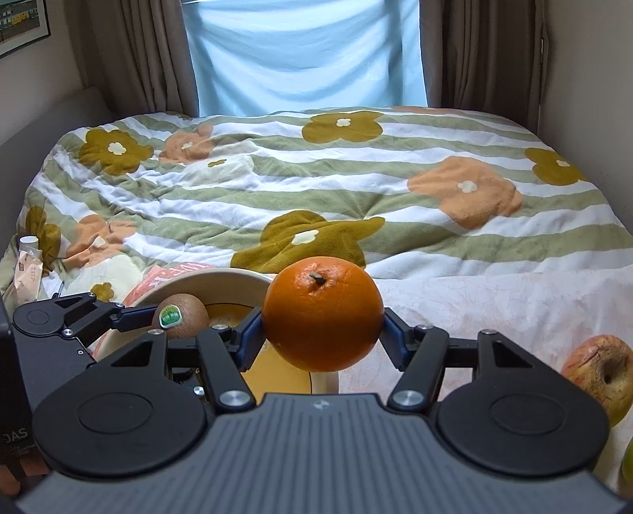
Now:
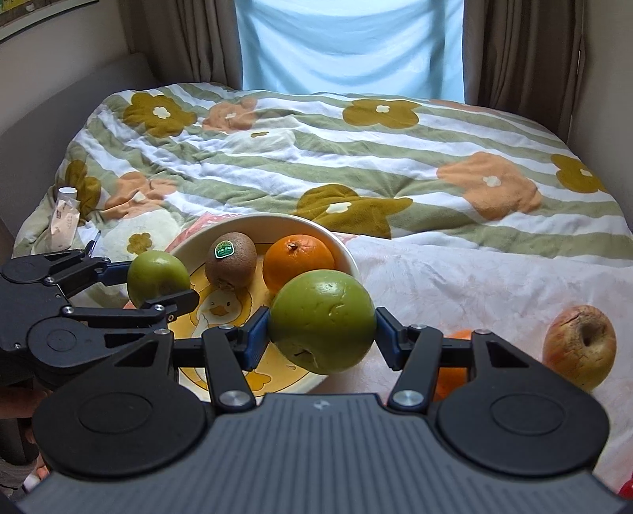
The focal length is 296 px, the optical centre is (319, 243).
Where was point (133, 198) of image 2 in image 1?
[93, 243]
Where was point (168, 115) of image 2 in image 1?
[124, 150]
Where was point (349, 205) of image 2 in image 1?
[316, 232]
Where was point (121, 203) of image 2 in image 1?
[82, 250]
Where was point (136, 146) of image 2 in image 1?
[93, 186]
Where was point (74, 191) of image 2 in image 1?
[35, 239]
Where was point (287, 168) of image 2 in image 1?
[247, 197]
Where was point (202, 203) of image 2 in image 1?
[162, 245]
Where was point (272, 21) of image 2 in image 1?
[224, 42]
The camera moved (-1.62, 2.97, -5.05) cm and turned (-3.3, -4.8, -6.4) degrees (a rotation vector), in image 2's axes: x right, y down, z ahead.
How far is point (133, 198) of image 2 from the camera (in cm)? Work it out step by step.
In image 1: (93, 243)
Lens distortion: too large to triangulate
Depth by eye ≈ 75.1 cm
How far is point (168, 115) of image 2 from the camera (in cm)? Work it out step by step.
In image 1: (124, 150)
Lens distortion: too large to triangulate
Depth by eye ≈ 100.3 cm
